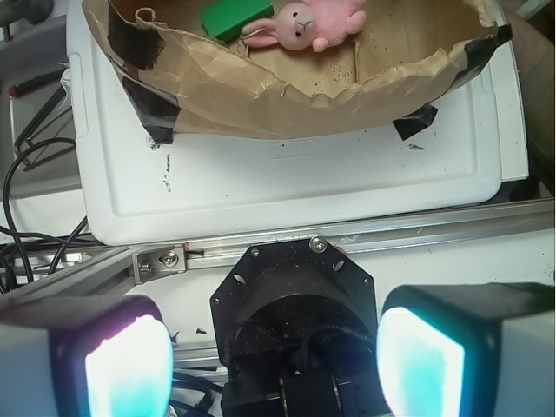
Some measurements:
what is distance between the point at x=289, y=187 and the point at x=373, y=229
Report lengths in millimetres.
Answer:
98
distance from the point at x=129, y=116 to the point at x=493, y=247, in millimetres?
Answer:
419
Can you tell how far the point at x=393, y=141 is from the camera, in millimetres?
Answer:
287
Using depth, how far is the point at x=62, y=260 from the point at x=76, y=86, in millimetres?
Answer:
191
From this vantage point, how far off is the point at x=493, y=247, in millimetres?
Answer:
298
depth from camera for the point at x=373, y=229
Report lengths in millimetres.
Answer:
296
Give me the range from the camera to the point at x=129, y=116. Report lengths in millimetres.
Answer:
299
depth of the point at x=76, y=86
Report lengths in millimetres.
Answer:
283
